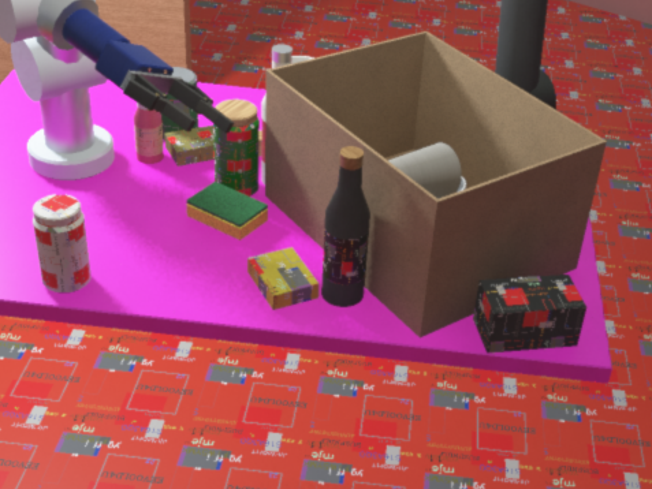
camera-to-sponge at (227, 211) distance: 5.0 feet
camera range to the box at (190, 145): 5.5 feet
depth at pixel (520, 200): 4.3 feet
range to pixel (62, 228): 4.4 feet
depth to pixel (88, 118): 5.3 feet
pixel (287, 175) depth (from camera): 5.0 feet
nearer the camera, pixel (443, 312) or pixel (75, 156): pixel (443, 312)
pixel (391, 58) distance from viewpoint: 5.3 feet
